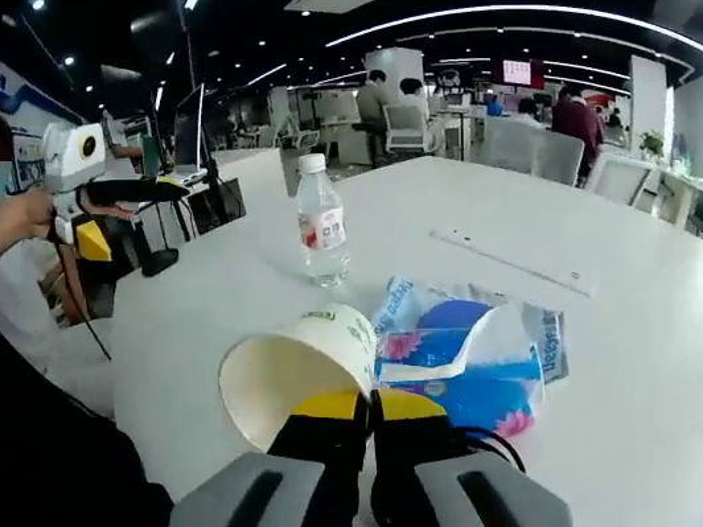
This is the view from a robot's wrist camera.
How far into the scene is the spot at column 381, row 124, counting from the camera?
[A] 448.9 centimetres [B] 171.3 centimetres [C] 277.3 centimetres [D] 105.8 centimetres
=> [C]
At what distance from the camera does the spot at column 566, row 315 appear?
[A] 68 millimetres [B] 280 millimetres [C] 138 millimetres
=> [B]
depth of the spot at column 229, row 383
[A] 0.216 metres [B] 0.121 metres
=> [B]
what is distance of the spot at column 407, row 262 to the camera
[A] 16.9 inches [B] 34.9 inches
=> [A]
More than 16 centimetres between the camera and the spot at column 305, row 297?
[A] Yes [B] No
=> [A]
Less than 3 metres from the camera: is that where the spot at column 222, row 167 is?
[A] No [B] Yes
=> [B]
